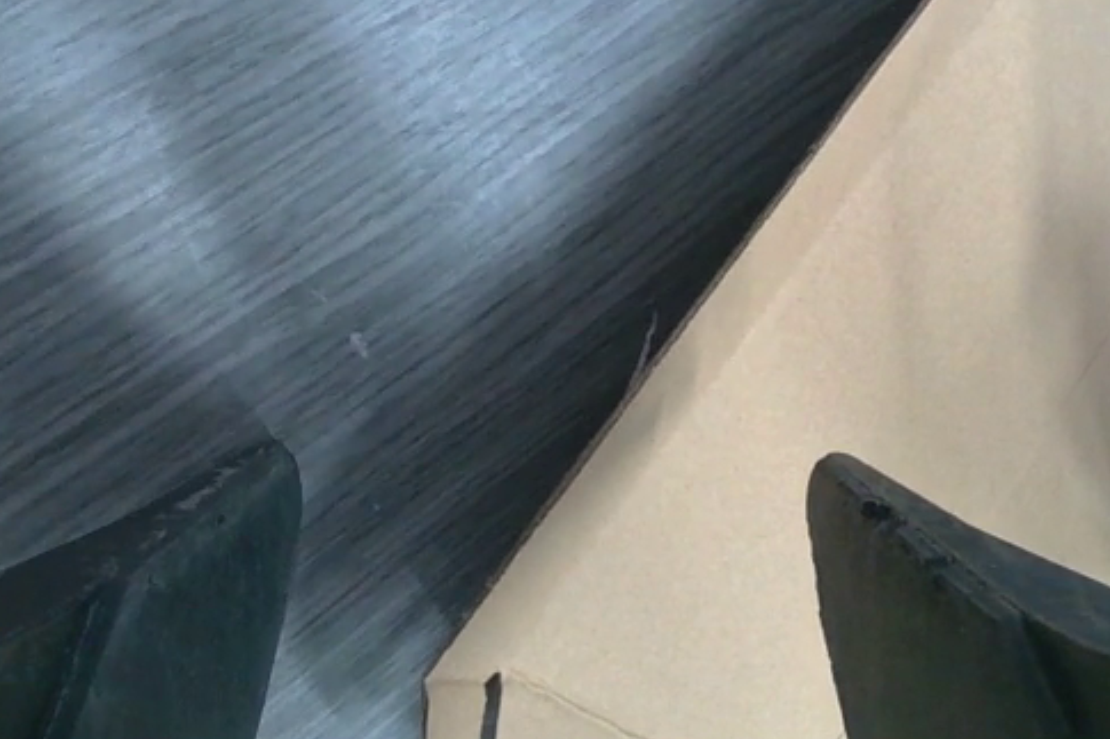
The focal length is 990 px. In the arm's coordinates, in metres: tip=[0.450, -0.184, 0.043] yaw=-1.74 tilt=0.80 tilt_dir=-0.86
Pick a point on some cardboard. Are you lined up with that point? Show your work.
Cardboard: at (953, 323)
Where the gripper would land if it went straight down: (474, 412)
Gap right in the picture: about 0.130 m
Gap up in the picture: about -0.004 m
Picture right, in the arm's axes = (cos(yaw), sin(yaw)) = (cos(-1.74), sin(-1.74)) = (-0.168, -0.986)
Picture up, in the arm's axes = (-sin(yaw), cos(yaw)) = (0.986, -0.168)
Move = gap right * picture right + gap up * picture up = 0.130 * (-0.168, -0.986) + (-0.004) * (0.986, -0.168) = (-0.026, -0.128) m
New position = tip + move = (0.450, -0.184) + (-0.026, -0.128) = (0.424, -0.312) m
Length of the move = sqrt((-0.026)^2 + (-0.128)^2) = 0.131 m
Lined up (within 0.02 m)? 0.131 >= 0.02, so no
